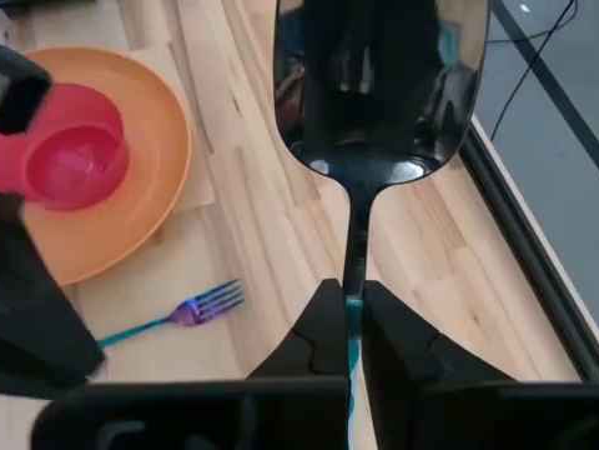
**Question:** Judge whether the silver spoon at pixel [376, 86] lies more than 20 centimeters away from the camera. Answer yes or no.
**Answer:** No

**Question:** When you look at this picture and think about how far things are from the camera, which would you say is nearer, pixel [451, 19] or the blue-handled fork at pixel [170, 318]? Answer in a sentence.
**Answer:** Looking at pixel [451, 19] and the blue-handled fork at pixel [170, 318], what sits nearer the lens is pixel [451, 19].

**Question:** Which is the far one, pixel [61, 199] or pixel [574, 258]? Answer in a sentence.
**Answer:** Of pixel [61, 199] and pixel [574, 258], the one farther from the camera is pixel [574, 258].

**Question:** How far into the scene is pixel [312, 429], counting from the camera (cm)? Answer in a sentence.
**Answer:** Pixel [312, 429] is at a depth of 3.7 centimeters.

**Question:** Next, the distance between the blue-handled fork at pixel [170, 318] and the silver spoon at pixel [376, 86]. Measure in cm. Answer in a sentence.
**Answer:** Measured in 3D, the distance from the blue-handled fork at pixel [170, 318] to the silver spoon at pixel [376, 86] is 30.8 centimeters.

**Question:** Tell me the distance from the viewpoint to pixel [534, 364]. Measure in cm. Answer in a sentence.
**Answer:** The distance between the lens and pixel [534, 364] is 34.2 centimeters.

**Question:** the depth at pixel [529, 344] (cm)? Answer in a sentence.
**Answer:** Looking through the camera, pixel [529, 344] is about 34.8 centimeters away.

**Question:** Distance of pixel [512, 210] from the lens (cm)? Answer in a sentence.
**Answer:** The camera sees pixel [512, 210] at a depth of 38.0 centimeters.

